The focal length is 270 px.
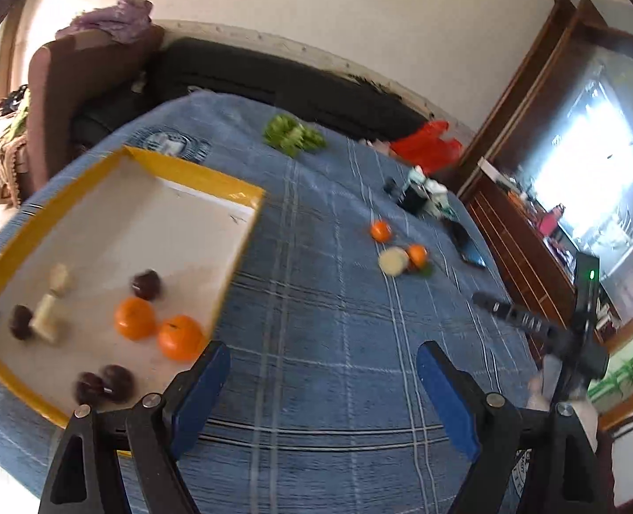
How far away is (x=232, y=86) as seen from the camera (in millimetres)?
1277

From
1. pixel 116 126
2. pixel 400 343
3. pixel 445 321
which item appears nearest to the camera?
pixel 400 343

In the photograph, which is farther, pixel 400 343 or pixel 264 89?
pixel 264 89

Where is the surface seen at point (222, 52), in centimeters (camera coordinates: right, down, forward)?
(-54.6, -118.8, 116.9)

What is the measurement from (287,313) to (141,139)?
0.400m

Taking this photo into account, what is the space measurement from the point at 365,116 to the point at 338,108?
164mm

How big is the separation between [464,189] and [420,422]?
1.639 m

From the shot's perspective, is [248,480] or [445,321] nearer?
[248,480]

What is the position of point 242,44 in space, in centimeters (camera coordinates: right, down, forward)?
(-47.7, -135.2, 128.1)

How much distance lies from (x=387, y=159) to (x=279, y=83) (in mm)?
997

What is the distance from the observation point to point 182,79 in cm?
119.1

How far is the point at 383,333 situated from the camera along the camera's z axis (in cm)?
30.5

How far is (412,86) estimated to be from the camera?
1.491 metres

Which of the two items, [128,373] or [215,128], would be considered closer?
[128,373]

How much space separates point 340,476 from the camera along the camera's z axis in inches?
6.60

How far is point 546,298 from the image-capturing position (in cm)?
76.3

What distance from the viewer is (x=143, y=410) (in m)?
0.062

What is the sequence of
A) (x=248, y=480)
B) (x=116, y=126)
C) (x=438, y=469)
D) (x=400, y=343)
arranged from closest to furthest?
(x=248, y=480) < (x=438, y=469) < (x=400, y=343) < (x=116, y=126)

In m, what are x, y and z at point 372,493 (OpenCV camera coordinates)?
(0.047, 0.201, 0.161)

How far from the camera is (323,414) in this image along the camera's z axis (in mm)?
208

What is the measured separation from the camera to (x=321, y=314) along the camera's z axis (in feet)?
0.945

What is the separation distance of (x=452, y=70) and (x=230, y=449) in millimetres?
2134

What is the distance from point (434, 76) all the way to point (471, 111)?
400 millimetres
